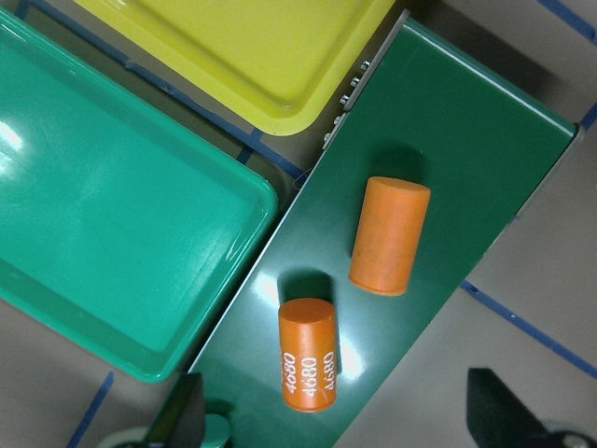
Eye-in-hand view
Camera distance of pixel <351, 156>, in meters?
Looks like 0.334 m.

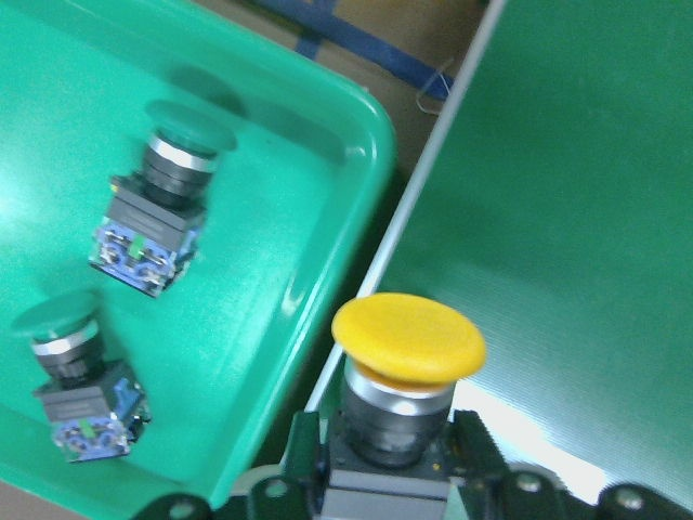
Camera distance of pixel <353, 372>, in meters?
Looks like 0.126 m.

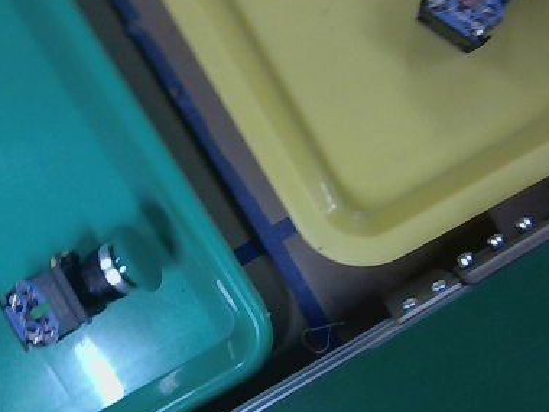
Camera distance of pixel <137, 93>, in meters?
Looks like 0.357 m.

